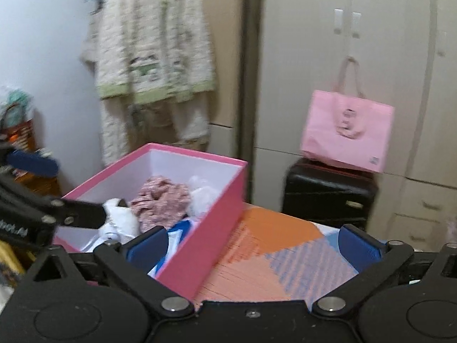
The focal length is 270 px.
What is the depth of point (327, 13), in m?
0.872
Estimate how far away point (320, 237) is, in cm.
44.3
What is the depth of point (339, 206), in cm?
91.4
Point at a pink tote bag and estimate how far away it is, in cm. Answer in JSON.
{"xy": [346, 131], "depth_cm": 91.8}
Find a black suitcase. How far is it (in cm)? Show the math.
Location: (330, 196)
Opposite edges: (284, 185), (373, 204)
Size in pixels = sqrt((373 - 284)^2 + (204 - 185)^2) = 91 px
True size: about 33.7 cm
Distance = focal length * true size / size in pixels = 270 * 33.7 / 91 = 100.0 cm
